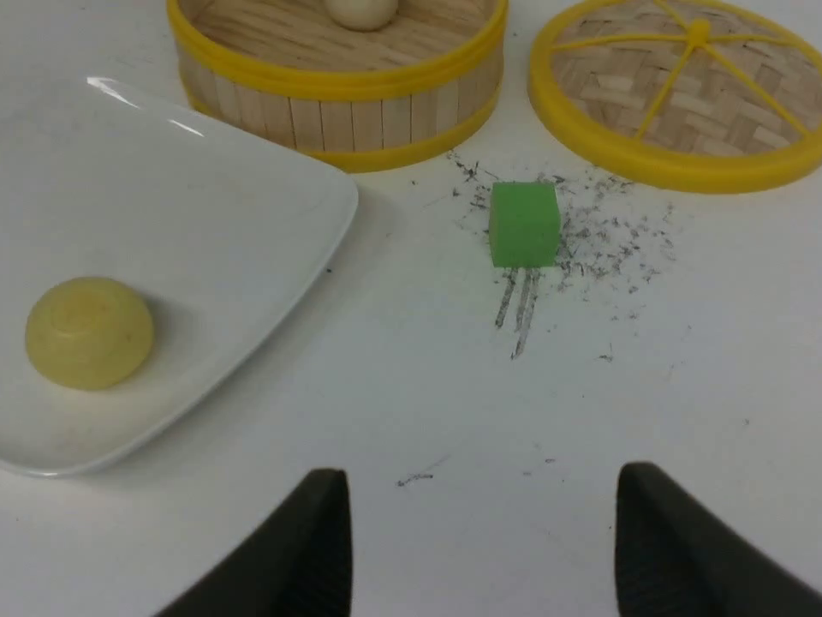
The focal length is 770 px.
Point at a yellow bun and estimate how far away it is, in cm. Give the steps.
Pixel: (89, 332)
Edge pixels: (91, 277), (91, 391)
Size in pixels = 391 − 277 = 114 px
Physical size ≈ 4.9 cm
Depth = focal length × physical size ÷ size in pixels = 770 × 4.9 ÷ 114 = 33.1 cm
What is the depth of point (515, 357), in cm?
36.3
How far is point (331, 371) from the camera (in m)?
0.354
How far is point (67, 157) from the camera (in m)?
0.443
